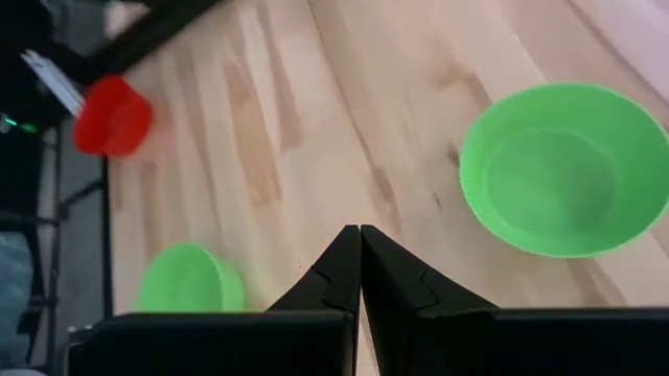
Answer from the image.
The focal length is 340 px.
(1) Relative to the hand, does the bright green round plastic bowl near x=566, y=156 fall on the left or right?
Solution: Right, as far as I can tell.
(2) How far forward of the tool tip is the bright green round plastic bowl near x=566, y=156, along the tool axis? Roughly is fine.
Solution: 0.15 metres along the approach axis.
